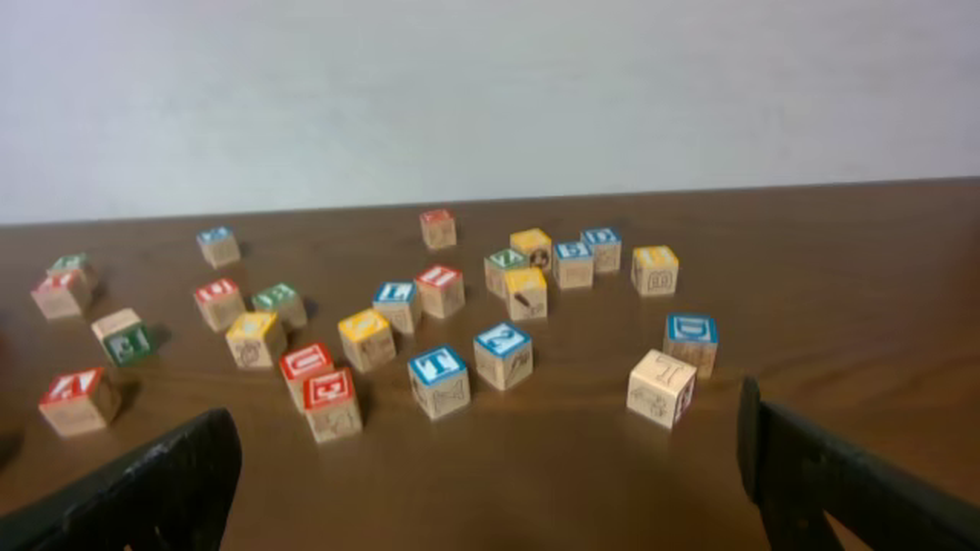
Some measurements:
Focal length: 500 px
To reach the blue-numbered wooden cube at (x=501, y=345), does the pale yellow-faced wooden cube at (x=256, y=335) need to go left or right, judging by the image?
right
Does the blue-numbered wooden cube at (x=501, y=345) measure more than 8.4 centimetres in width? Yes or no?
no
